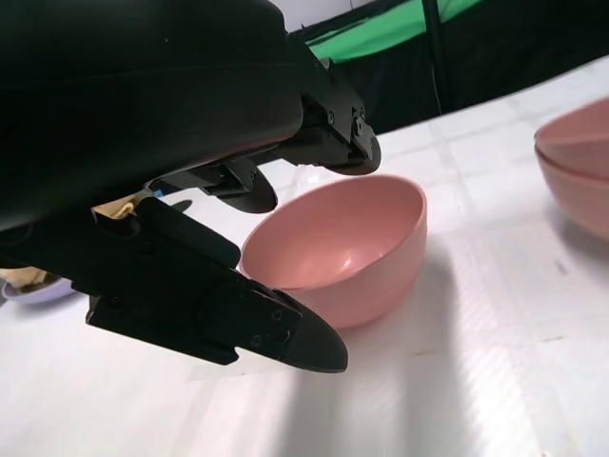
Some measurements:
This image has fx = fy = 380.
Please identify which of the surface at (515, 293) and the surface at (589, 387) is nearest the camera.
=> surface at (589, 387)
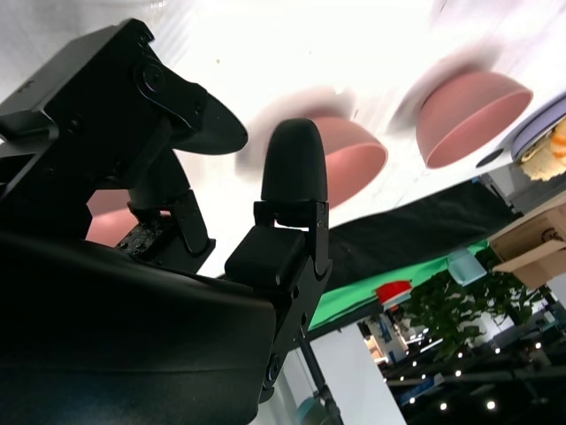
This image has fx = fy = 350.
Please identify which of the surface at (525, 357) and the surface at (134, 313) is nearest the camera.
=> surface at (134, 313)
